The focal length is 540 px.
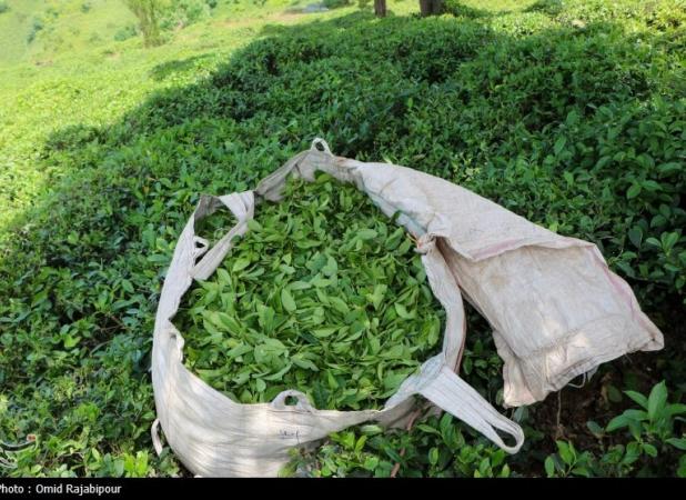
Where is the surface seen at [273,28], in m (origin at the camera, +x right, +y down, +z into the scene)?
(-1.65, -5.26, 12.82)

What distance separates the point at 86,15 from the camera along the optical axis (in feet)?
81.6

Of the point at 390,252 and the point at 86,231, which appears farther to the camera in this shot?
the point at 86,231

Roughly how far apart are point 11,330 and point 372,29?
5470mm

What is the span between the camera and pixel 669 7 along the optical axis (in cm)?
378

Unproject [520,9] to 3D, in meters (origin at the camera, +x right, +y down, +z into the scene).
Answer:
(2.76, -3.75, 8.41)

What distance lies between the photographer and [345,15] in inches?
506

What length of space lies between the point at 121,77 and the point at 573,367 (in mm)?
8277

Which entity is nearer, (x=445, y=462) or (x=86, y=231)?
(x=445, y=462)

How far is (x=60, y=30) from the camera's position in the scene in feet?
75.6

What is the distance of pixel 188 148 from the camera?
307cm

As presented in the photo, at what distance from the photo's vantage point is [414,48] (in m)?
4.68

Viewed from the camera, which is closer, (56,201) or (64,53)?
(56,201)

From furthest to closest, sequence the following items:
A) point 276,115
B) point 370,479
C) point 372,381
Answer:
point 276,115 > point 372,381 > point 370,479

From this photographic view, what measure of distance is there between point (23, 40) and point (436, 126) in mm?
27314

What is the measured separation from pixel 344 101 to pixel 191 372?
7.06ft

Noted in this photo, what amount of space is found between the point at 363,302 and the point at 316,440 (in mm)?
468

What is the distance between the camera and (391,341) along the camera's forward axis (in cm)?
159

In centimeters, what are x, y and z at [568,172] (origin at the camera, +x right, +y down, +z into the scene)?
(88, -30, 210)

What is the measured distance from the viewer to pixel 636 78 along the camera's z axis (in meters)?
2.64

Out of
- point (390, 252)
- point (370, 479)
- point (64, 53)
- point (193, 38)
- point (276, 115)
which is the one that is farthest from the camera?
point (64, 53)

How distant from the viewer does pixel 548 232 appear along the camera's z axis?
168 cm

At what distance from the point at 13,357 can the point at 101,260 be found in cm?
53
